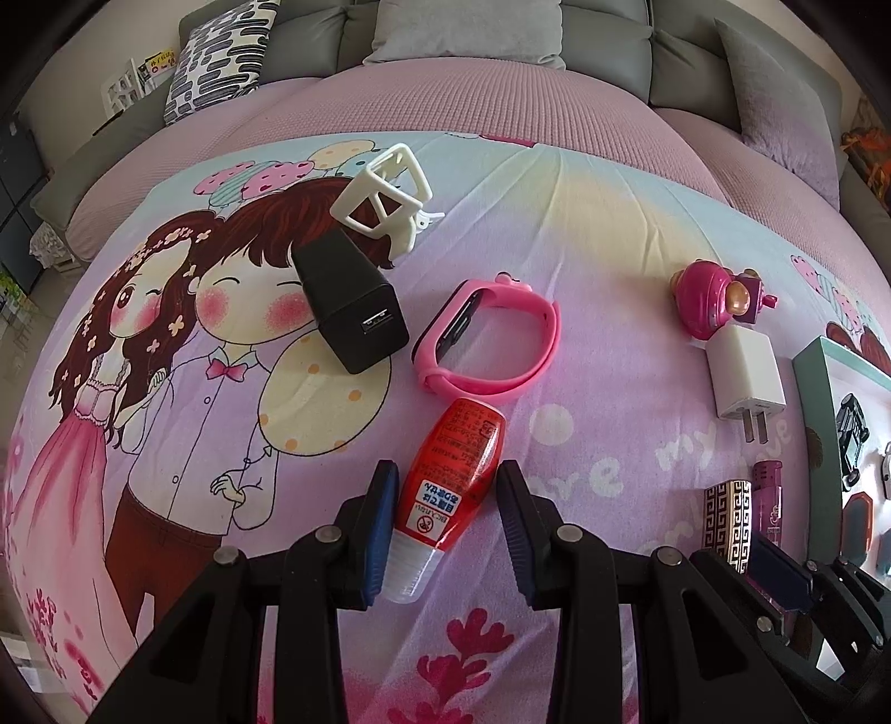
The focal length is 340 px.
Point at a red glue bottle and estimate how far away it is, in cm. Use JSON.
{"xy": [450, 478], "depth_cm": 11.0}
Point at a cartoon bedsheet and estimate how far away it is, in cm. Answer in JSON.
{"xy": [190, 416], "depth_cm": 13.8}
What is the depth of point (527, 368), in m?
0.14
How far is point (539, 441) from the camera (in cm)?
13.0
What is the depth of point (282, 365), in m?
0.15
